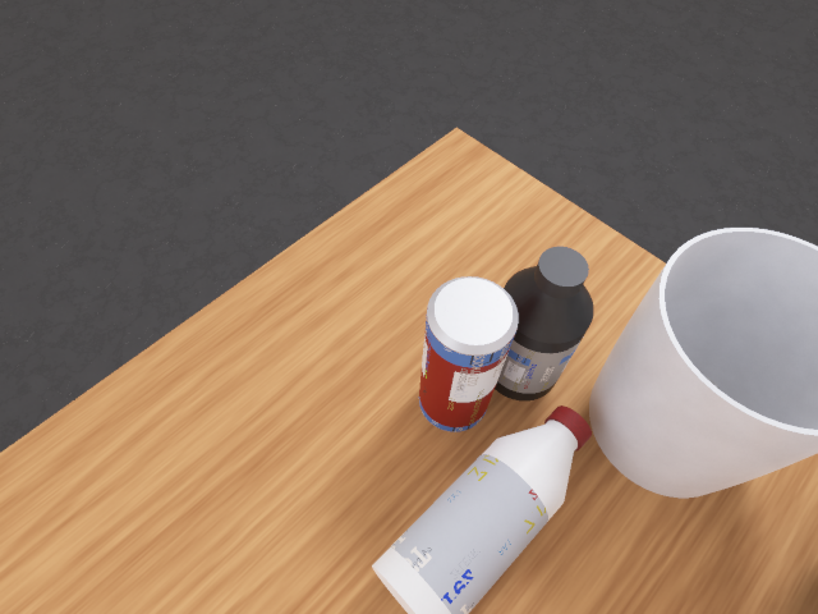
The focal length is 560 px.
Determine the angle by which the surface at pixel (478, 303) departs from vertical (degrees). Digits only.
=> 90
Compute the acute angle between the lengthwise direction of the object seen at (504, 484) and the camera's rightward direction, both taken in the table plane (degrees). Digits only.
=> 44
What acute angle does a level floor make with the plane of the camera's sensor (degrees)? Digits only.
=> 32
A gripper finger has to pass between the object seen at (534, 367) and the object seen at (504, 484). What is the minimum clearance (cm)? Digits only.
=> 1.9
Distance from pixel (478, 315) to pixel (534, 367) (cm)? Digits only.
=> 9.0
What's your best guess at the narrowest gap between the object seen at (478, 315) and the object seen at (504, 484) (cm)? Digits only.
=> 2.2
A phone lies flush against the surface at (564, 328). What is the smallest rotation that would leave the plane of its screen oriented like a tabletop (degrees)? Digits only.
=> 57
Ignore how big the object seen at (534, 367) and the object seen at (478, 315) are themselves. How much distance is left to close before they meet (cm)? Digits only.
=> 0.7
